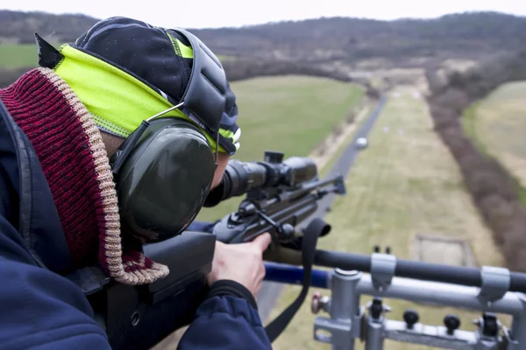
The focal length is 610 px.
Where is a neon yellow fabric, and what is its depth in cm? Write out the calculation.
Location: (116, 94)
Opposite edges: (58, 66), (224, 151)
Size in the image = √((224 - 58)² + (151 - 66)²) = 186 px
True size ≈ 19.7 cm
Distance from the camera = focal length · true size / size in the image = 610 · 19.7 / 186 = 64.6 cm
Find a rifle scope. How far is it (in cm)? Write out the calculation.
Location: (261, 176)
Opposite edges: (209, 193), (315, 163)
Size in the image = √((315 - 209)² + (193 - 163)²) = 110 px
True size ≈ 18.9 cm
Distance from the camera = focal length · true size / size in the image = 610 · 18.9 / 110 = 104.8 cm
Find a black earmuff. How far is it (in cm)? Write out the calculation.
Location: (173, 155)
Opposite edges: (139, 237), (213, 53)
Size in the image = √((213 - 139)² + (237 - 53)²) = 198 px
True size ≈ 21.1 cm
Distance from the camera = focal length · true size / size in the image = 610 · 21.1 / 198 = 65.0 cm
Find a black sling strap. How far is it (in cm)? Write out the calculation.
Location: (308, 264)
Opposite edges: (272, 341), (321, 219)
Size in the image = √((321 - 272)² + (341 - 219)²) = 131 px
True size ≈ 21.2 cm
Distance from the camera = focal length · true size / size in the image = 610 · 21.2 / 131 = 98.7 cm
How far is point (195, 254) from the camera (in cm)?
79.7
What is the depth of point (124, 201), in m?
0.632
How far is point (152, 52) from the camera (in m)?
0.665
